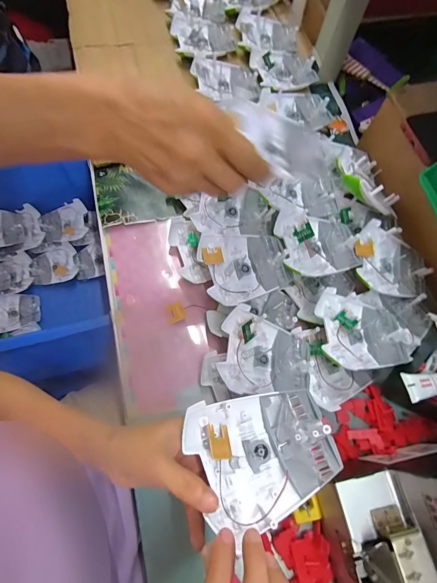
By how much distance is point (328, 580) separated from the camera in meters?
0.299

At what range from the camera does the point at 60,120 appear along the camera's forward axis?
25.1 cm

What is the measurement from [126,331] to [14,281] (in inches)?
18.56

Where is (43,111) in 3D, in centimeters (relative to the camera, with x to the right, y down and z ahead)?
(-13.0, -13.1, 24.6)

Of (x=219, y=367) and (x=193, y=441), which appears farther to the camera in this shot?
(x=219, y=367)

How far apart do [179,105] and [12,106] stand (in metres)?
0.123

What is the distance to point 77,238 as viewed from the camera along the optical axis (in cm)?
76.1

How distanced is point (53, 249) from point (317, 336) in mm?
648

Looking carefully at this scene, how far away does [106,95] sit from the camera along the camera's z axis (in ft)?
0.799

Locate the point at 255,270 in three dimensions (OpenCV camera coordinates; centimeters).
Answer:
(4.7, -2.4, 41.1)

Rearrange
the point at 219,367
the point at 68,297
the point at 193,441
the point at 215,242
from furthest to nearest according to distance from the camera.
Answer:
the point at 68,297, the point at 215,242, the point at 219,367, the point at 193,441

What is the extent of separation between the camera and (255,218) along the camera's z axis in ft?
1.446

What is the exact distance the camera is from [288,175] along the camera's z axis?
0.325m

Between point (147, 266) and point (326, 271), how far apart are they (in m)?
0.233

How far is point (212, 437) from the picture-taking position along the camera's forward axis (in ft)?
0.756

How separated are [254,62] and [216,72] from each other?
0.217 ft

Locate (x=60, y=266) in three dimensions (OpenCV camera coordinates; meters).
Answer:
(-0.373, -0.054, 0.750)

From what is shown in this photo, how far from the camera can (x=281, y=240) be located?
1.379ft

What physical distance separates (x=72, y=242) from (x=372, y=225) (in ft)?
2.098

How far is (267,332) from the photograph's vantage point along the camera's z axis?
1.236 ft

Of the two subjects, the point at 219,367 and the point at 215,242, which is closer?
the point at 219,367

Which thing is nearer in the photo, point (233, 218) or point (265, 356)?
point (265, 356)

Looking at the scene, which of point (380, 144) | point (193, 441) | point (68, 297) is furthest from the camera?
point (68, 297)
